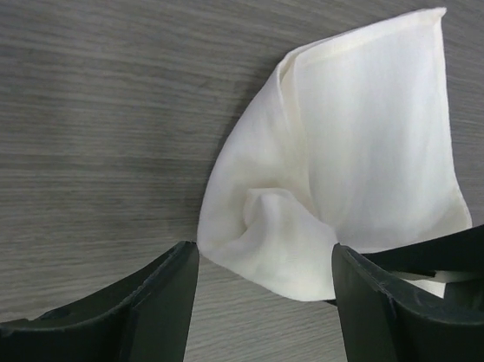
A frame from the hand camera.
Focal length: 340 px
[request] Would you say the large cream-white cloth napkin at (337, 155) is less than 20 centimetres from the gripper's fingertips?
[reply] Yep
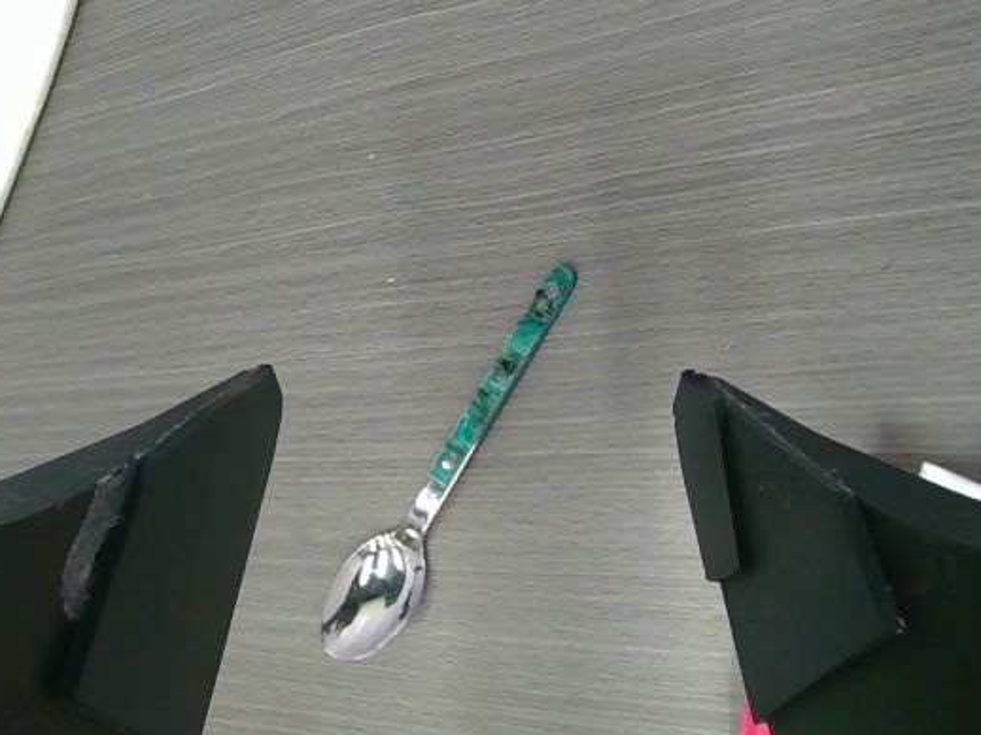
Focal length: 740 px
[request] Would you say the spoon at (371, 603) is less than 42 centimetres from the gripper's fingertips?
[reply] Yep
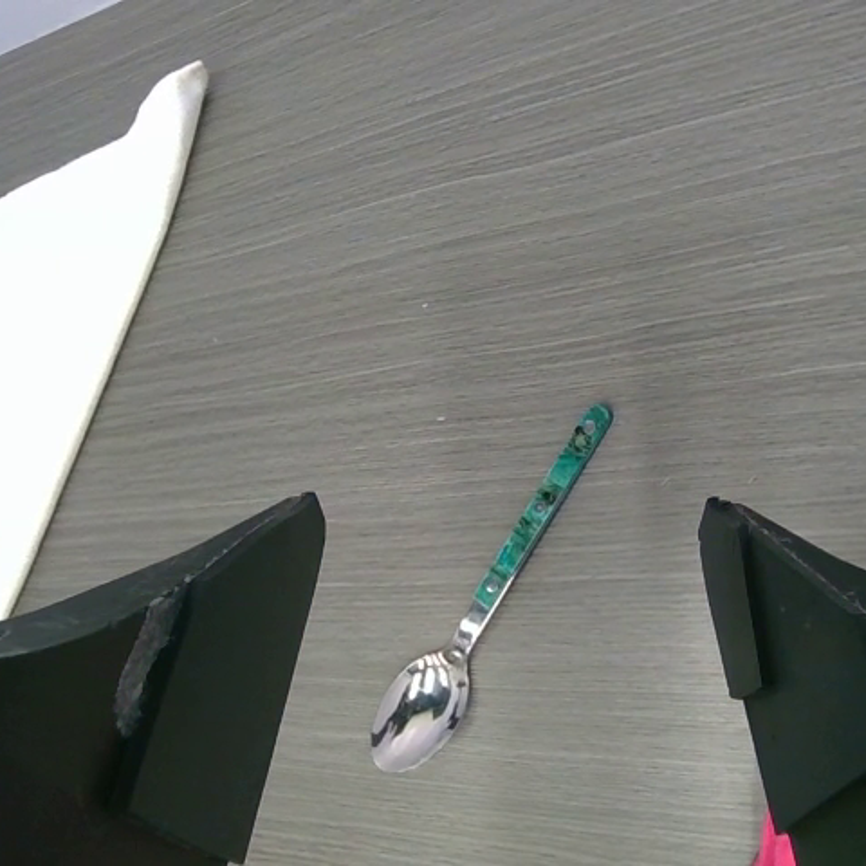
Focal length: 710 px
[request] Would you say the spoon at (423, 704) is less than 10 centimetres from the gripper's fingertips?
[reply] Nope
